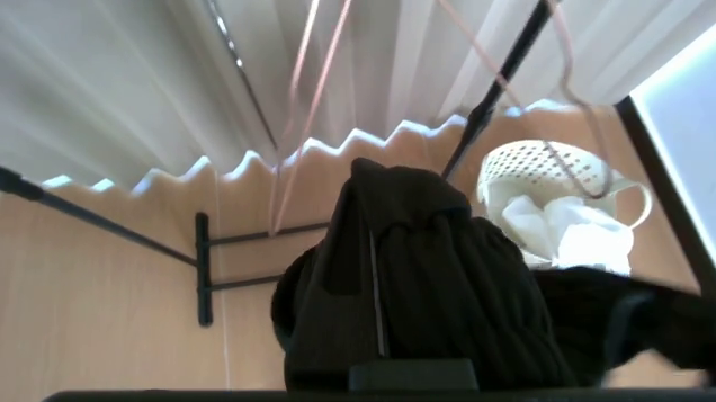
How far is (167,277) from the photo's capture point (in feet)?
4.198

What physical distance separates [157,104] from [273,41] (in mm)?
389

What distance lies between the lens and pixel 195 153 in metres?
1.336

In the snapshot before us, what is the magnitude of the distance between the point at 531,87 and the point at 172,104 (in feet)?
3.900

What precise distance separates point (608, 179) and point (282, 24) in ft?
3.296

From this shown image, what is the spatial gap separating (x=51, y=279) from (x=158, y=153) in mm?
602

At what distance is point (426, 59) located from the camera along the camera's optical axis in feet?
3.681

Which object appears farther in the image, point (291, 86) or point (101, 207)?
point (101, 207)

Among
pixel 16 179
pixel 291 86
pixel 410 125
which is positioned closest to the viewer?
pixel 16 179

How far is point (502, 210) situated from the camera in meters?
1.333

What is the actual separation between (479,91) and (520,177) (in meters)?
0.335

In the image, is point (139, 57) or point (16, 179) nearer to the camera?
point (16, 179)

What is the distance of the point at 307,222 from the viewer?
53.27 inches

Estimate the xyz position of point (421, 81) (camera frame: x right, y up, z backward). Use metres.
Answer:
(0.213, 0.399, -1.235)

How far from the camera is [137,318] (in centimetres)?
123.1

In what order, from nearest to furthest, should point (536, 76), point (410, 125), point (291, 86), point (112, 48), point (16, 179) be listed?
1. point (16, 179)
2. point (112, 48)
3. point (291, 86)
4. point (536, 76)
5. point (410, 125)

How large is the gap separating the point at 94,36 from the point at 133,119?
0.952 feet

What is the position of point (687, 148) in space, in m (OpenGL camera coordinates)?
(1.133, 0.182, -1.269)

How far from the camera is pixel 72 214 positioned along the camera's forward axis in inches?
26.18

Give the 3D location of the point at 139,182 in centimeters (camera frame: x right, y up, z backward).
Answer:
(-83.3, 6.9, -139.8)

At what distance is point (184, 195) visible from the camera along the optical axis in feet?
4.539

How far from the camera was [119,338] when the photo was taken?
120.6 centimetres

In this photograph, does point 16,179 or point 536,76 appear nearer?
point 16,179
